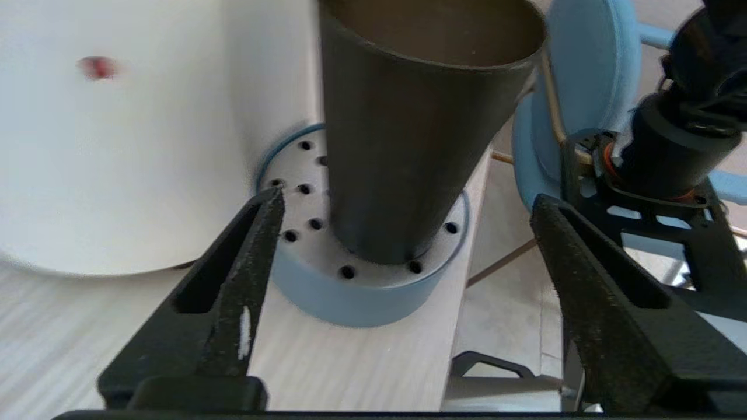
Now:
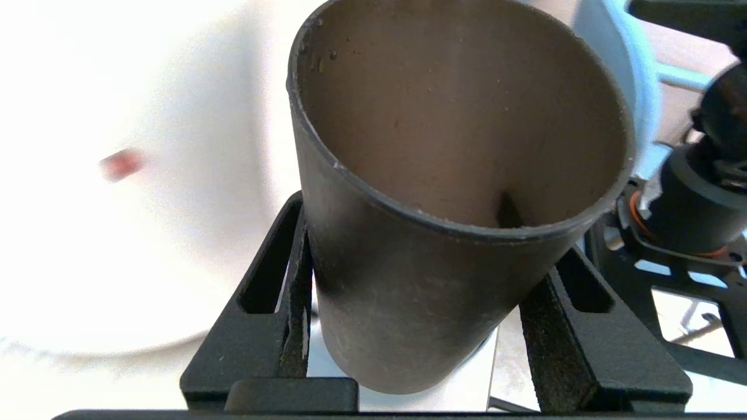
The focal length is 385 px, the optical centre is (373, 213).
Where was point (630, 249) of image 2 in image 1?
[603, 197]
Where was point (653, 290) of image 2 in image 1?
[623, 233]
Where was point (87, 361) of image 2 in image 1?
[81, 289]
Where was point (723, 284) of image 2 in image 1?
[688, 226]
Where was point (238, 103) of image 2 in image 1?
[204, 12]
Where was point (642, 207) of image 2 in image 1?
[614, 155]
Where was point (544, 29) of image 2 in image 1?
out of view
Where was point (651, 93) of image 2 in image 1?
[631, 48]
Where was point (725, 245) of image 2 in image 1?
[691, 188]
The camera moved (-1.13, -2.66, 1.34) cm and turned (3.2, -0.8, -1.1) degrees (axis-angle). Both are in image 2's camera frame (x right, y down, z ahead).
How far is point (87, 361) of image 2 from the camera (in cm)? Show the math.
Match in image 1: (81, 289)
Lens distortion: small
Without the rotation = (81, 289) rotated by (-3.2, 0.8, 1.1) degrees = (84, 305)
Parallax in y = 305 − 361 = -56 px
Pixels from centre = 305 − 213 = 92 px
Depth = (focal length × move down − pixels from centre × move ahead) ÷ parallax = (385 × (-2.66) − 92 × 1.34) ÷ (-56) = (-1024.1 − 123.28) ÷ (-56) = -1147.38 ÷ (-56) = 20.5 cm
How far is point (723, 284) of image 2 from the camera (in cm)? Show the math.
Match in image 1: (688, 226)
Lens distortion: small
Without the rotation = (688, 226) rotated by (-3.2, 0.8, 1.1) degrees = (698, 254)
Parallax in y = 254 − 284 = -30 px
Pixels from centre = 254 − 213 = 41 px
Depth = (focal length × move down − pixels from centre × move ahead) ÷ parallax = (385 × (-2.66) − 41 × 1.34) ÷ (-30) = (-1024.1 − 54.94) ÷ (-30) = -1079.04 ÷ (-30) = 36.0 cm
